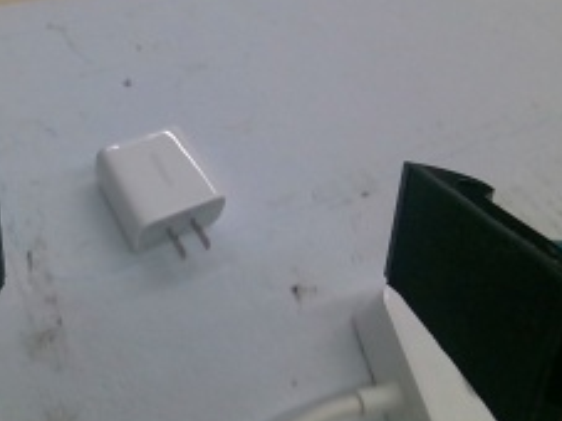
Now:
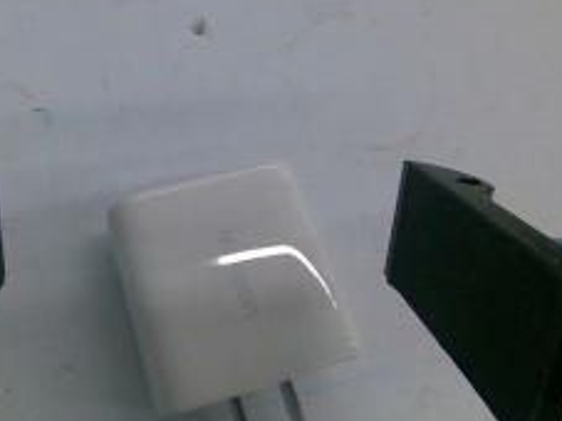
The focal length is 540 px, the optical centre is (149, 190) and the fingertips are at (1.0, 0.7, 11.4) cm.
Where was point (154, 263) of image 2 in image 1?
[123, 173]
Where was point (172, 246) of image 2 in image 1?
[130, 164]
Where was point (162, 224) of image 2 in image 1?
[124, 157]
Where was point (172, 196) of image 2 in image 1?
[126, 146]
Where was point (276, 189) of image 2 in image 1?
[174, 140]
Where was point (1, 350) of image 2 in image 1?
[49, 239]
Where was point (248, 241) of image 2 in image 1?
[165, 162]
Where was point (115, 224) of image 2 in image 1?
[100, 162]
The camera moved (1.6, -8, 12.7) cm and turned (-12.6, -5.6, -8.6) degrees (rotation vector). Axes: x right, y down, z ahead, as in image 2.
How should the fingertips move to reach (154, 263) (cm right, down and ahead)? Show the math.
In image 1: (123, 173)
Lens distortion: small
Corrected for the turn = (123, 173) rotated by (12.6, 5.6, 8.6) degrees = (188, 52)
Shift in y = 52 - 263 = -211 px
Pixels from centre = 52 - 190 = -138 px
Depth = (focal length * move down - pixels from centre * move ahead) / shift = (540 * (-8) - (-138) * 12.7) / (-211) = (-4320 - (-1752.6)) / (-211) = -2567.4 / (-211) = 12.2 cm
Right of the camera = (x - centre x) * depth / focal length = (154 - 149) * 12.2 / 540 = 0.1 cm
Down from the camera = (y - centre y) * depth / focal length = (263 - 190) * 12.2 / 540 = 1.6 cm
Offset = (right, down, depth) - fingertips = (0.1, 1.6, 12.2) - (1.0, 0.7, 11.4) = (-0.9, 0.9, 0.8) cm
Between the fingers? maybe
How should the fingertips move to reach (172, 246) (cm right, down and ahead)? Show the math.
In image 1: (130, 164)
Lens distortion: small
Corrected for the turn = (130, 164) rotated by (12.6, 5.6, 8.6) degrees = (197, 43)
Shift in y = 43 - 246 = -203 px
Pixels from centre = 43 - 190 = -147 px
Depth = (focal length * move down - pixels from centre * move ahead) / shift = (540 * (-8) - (-147) * 12.7) / (-203) = (-4320 - (-1866.9)) / (-203) = -2453.1 / (-203) = 12.1 cm
Right of the camera = (x - centre x) * depth / focal length = (172 - 149) * 12.1 / 540 = 0.5 cm
Down from the camera = (y - centre y) * depth / focal length = (246 - 190) * 12.1 / 540 = 1.3 cm
Offset = (right, down, depth) - fingertips = (0.5, 1.3, 12.1) - (1.0, 0.7, 11.4) = (-0.5, 0.6, 0.7) cm
Between the fingers? maybe
